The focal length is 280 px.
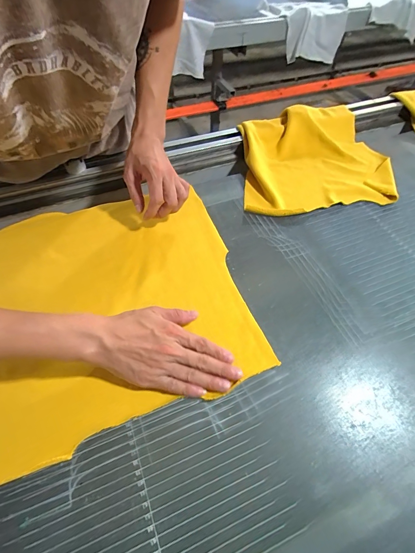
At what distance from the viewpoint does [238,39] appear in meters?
1.233

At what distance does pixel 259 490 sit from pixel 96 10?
47.5 cm

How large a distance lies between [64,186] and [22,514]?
50.2cm

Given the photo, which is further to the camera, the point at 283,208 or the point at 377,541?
the point at 283,208

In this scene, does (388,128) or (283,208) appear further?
(388,128)

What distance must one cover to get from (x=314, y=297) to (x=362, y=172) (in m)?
0.362

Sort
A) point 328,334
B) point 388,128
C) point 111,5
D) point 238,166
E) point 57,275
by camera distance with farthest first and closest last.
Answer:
point 388,128
point 238,166
point 57,275
point 328,334
point 111,5

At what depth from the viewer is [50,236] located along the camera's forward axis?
50.2cm

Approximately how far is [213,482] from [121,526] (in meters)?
0.097

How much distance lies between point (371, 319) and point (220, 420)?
0.258 m

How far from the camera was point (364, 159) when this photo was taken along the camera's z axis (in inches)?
25.86

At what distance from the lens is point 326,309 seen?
1.385 feet

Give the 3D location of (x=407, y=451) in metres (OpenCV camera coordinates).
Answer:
(0.221, 0.194, 0.314)

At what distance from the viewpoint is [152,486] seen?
0.977 feet

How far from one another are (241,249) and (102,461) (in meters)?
0.351

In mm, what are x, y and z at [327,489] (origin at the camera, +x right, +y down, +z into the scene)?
(125, 223, 297)

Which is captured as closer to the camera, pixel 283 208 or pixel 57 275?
pixel 57 275

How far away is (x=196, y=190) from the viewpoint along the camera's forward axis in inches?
22.56

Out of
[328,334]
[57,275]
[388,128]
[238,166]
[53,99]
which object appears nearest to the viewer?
[53,99]

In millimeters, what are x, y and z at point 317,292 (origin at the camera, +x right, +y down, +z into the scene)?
(171, 25, 440)

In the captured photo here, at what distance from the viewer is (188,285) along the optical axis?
17.24 inches

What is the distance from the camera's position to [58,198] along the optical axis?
1.809ft

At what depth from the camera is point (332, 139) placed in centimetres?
69.4
